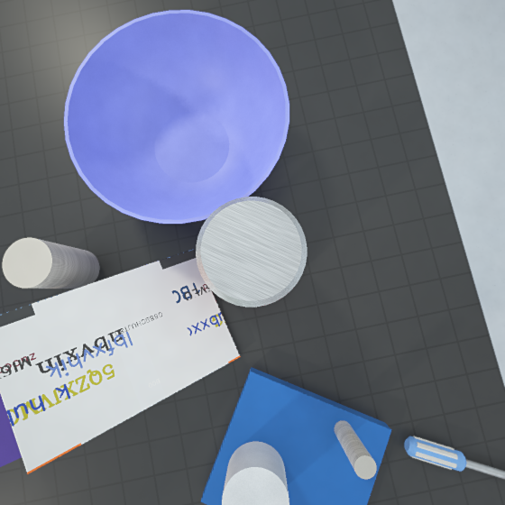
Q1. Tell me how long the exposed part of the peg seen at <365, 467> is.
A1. 0.062m

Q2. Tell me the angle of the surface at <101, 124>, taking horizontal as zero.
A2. 57°

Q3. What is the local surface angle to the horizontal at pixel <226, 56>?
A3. 62°

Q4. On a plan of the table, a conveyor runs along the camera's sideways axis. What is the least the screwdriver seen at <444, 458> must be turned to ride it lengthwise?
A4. 16°

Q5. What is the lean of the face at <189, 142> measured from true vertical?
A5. 90°

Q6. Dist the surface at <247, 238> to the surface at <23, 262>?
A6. 0.178m

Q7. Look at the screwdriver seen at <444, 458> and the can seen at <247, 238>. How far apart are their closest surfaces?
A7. 0.173m

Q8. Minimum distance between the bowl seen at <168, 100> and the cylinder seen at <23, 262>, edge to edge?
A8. 0.053m

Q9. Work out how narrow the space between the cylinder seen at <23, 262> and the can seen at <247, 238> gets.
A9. 0.117m

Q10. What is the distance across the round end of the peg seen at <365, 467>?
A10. 0.015m

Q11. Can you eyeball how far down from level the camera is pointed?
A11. 83°

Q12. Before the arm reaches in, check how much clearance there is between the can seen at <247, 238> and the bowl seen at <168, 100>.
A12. 0.005m

